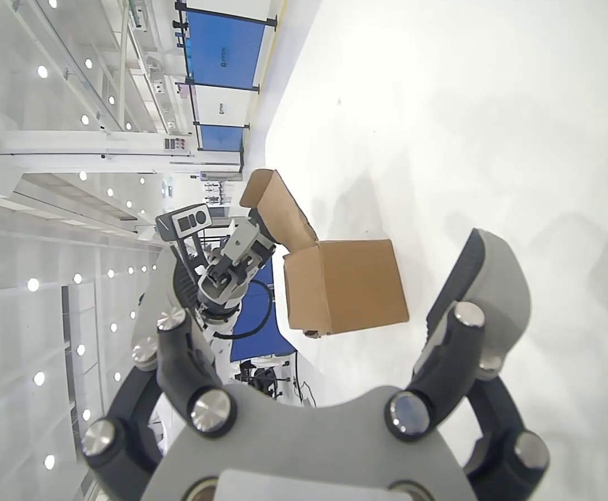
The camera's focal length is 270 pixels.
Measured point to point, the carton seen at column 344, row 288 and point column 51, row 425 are 224 inches apart.
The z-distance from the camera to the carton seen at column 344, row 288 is 10 inches.
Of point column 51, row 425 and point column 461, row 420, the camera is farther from point column 51, row 425.
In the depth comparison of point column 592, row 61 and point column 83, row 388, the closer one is point column 592, row 61.
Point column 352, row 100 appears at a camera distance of 13 inches.
